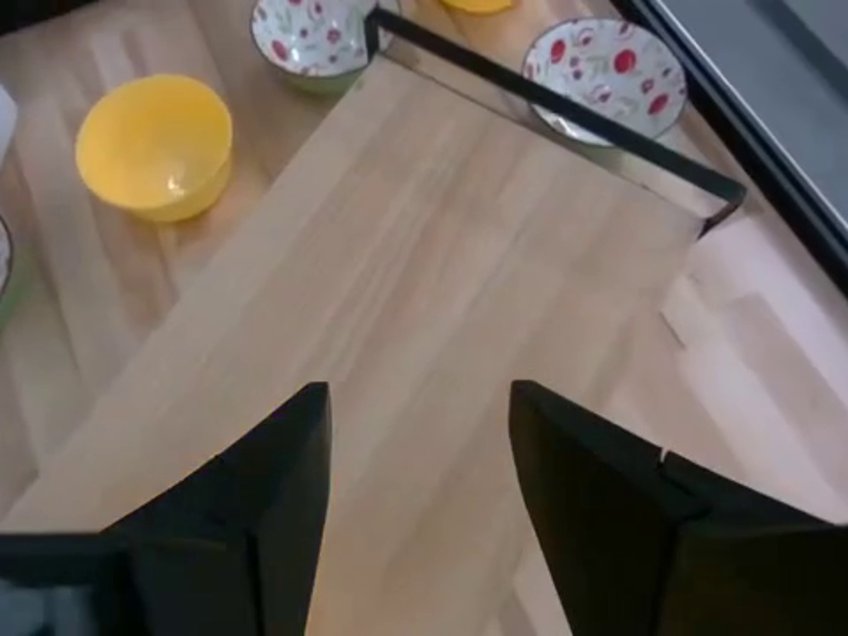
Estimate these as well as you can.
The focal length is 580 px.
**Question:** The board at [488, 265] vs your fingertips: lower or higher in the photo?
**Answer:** The board at [488, 265] is higher in the photo.

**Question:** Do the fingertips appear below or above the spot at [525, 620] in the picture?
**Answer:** In the picture, the fingertips are above the spot at [525, 620].

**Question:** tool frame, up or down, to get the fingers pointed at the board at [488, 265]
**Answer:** It's down.

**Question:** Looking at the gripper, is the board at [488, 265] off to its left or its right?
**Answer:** Hmm, right.

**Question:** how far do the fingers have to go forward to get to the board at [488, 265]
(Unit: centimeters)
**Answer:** 17.7 cm from the fingertips.

